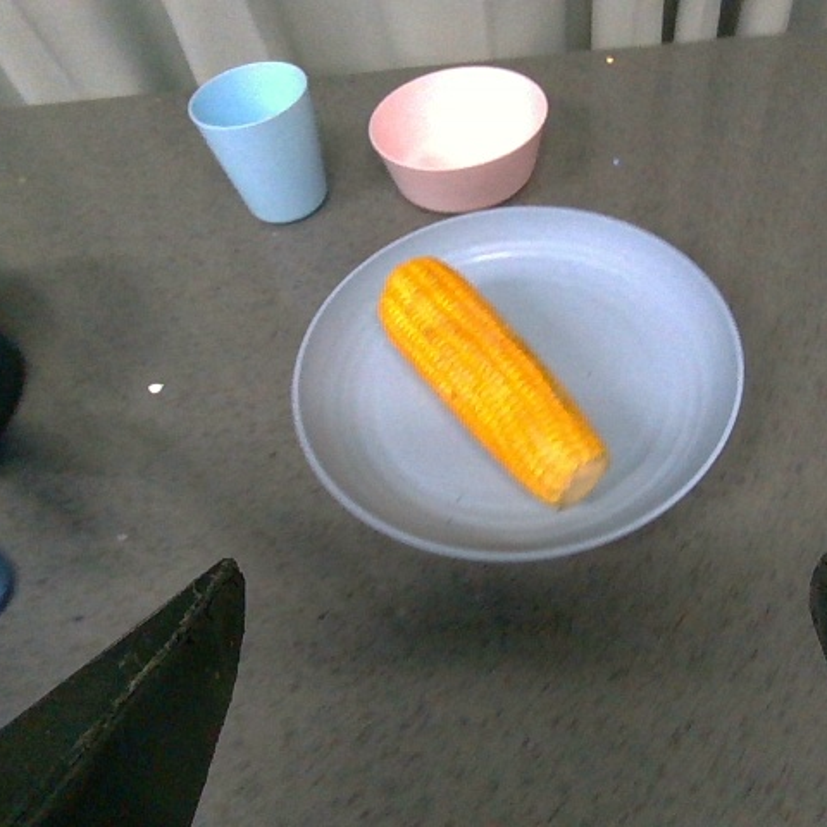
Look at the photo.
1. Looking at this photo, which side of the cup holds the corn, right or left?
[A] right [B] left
A
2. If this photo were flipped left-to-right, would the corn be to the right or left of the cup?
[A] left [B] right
A
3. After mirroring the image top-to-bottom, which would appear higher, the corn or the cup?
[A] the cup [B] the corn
B
